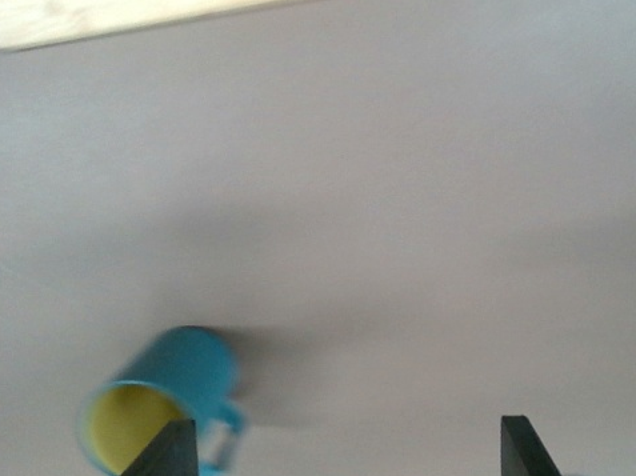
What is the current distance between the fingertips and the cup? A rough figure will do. 0.24 m
